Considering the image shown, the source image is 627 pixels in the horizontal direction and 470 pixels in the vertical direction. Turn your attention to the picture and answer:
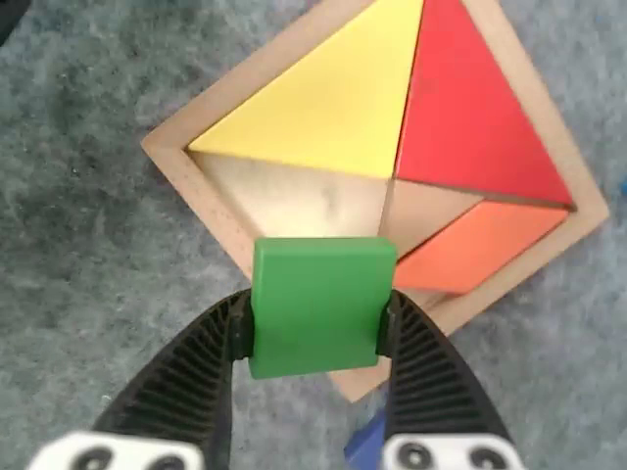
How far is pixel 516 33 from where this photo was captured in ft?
0.522

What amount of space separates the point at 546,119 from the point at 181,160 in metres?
0.126

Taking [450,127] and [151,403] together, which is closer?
[151,403]

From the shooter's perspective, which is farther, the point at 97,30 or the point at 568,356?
the point at 568,356

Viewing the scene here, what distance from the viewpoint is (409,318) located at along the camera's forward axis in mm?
113

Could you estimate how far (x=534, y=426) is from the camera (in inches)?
7.53

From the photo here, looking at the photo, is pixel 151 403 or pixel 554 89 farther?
pixel 554 89

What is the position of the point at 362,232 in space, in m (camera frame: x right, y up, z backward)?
(0.020, -0.001, -0.164)

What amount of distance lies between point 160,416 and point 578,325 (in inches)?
6.75

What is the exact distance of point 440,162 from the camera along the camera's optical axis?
0.505 feet

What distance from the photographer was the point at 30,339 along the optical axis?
0.162m

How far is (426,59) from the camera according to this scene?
5.79 inches

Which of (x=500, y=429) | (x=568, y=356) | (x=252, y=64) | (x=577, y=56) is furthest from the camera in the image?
(x=568, y=356)

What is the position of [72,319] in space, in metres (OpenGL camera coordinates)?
(-0.085, -0.033, -0.162)

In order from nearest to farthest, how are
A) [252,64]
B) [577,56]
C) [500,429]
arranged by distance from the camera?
[500,429] → [252,64] → [577,56]

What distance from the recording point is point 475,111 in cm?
15.2

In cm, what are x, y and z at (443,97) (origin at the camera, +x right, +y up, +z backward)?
(4.5, 4.4, -15.0)

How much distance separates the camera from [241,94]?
0.144 metres

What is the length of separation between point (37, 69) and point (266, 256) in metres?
0.104

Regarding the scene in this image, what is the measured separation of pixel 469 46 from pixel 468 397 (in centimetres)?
11.3

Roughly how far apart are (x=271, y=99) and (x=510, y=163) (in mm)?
86

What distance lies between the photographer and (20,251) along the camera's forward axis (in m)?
0.156

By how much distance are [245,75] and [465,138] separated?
0.077m
